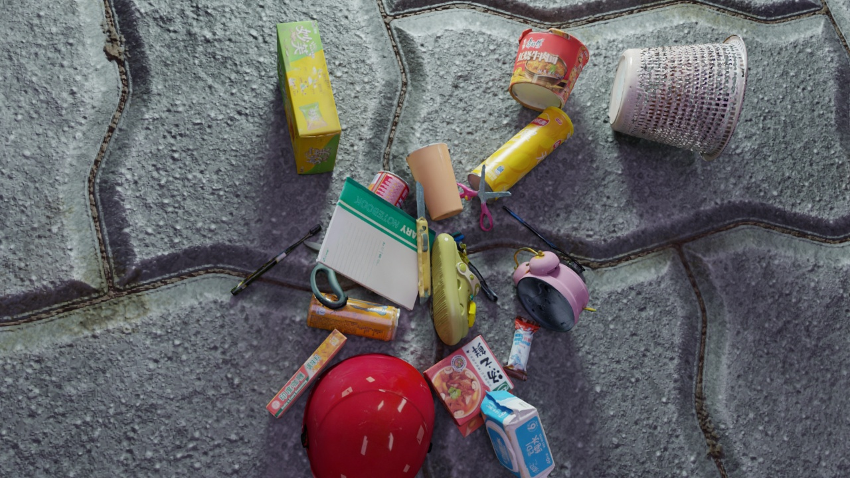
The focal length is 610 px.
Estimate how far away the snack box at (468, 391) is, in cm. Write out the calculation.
Opposite edges: (440, 360), (482, 424)
Actual span ≈ 12.6 cm
Span in the image = sqrt((482 - 440)^2 + (424 - 360)^2) = 77 px
Distance = focal length * actual span / span in the image = 610 * 12.6 / 77 = 99.8 cm
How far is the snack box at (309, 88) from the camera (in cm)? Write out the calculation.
Opposite edges: (294, 21), (325, 172)
Actual span ≈ 26.2 cm
Span in the image = sqrt((325 - 294)^2 + (172 - 21)^2) = 154 px
Distance = focal length * actual span / span in the image = 610 * 26.2 / 154 = 103.8 cm
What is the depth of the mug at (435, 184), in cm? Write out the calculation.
Opposite edges: (424, 146), (448, 217)
Actual span ≈ 13.3 cm
Span in the image = sqrt((448 - 424)^2 + (217 - 146)^2) = 75 px
Distance = focal length * actual span / span in the image = 610 * 13.3 / 75 = 108.2 cm
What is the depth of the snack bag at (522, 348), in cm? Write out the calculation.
Opposite edges: (528, 319), (514, 377)
Actual span ≈ 10.1 cm
Span in the image = sqrt((528 - 514)^2 + (377 - 319)^2) = 60 px
Distance = focal length * actual span / span in the image = 610 * 10.1 / 60 = 102.7 cm
